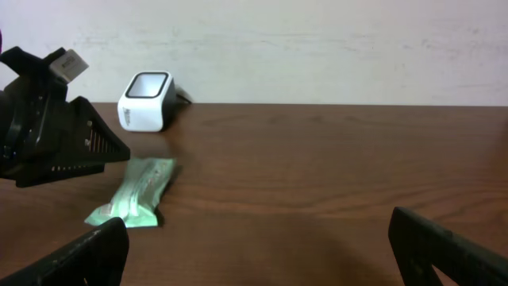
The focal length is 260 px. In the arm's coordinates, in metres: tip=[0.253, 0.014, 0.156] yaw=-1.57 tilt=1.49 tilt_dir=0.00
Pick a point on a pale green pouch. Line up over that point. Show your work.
Pale green pouch: at (136, 198)
Spot straight below the gripper: below the picture
Offset right in the picture ≈ -0.132 m
Offset up in the picture ≈ 0.153 m
Picture right, in the arm's axes = (cos(yaw), sin(yaw)) = (cos(-1.57), sin(-1.57)) = (0.001, -1.000)
Picture up, in the arm's axes = (-sin(yaw), cos(yaw)) = (1.000, 0.001)
Move = offset right * picture right + offset up * picture up = -0.132 * (0.001, -1.000) + 0.153 * (1.000, 0.001) = (0.153, 0.132) m
Goal = tip + move = (0.253, 0.014) + (0.153, 0.132) = (0.406, 0.146) m
Length of the move = sqrt(0.153^2 + 0.132^2) = 0.202 m
Already lined up (within 0.02 m)? 0.202 >= 0.02, so no
